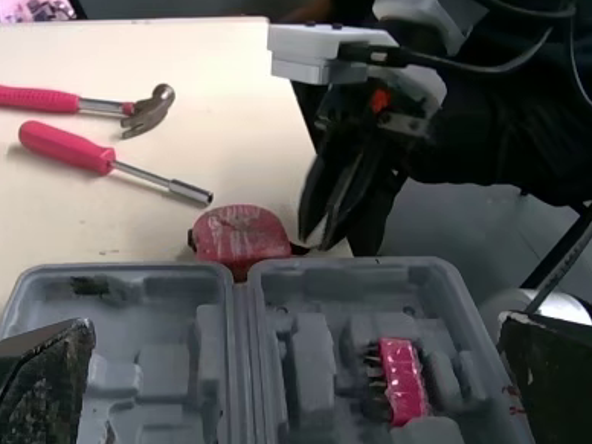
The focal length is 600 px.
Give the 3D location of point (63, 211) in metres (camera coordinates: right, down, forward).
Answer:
(-0.153, -0.007, 0.386)

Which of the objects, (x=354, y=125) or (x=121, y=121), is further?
(x=121, y=121)

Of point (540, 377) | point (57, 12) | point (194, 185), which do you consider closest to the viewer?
point (540, 377)

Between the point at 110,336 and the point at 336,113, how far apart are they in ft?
0.564

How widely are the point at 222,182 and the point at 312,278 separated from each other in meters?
0.126

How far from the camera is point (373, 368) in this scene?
0.280m

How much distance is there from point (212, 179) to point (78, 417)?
34.7 centimetres

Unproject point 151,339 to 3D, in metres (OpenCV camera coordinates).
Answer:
(-0.072, 0.059, 0.292)

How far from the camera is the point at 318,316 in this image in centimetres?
30.5

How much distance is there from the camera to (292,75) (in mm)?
317

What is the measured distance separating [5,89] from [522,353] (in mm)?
515

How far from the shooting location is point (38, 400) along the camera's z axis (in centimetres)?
7.2

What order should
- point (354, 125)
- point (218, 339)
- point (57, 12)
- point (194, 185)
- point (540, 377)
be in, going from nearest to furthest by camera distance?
point (540, 377) < point (218, 339) < point (354, 125) < point (194, 185) < point (57, 12)

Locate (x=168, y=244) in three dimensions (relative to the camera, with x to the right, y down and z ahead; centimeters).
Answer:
(-7.8, 1.4, 36.5)

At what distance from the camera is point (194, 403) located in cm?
26.0

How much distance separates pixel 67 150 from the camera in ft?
1.408

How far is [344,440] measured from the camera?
0.253m

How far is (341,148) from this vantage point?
352mm

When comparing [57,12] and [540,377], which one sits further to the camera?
[57,12]

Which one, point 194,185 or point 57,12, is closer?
point 194,185

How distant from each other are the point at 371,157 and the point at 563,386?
26.8 cm

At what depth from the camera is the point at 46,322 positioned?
296 millimetres

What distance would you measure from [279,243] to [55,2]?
0.896m
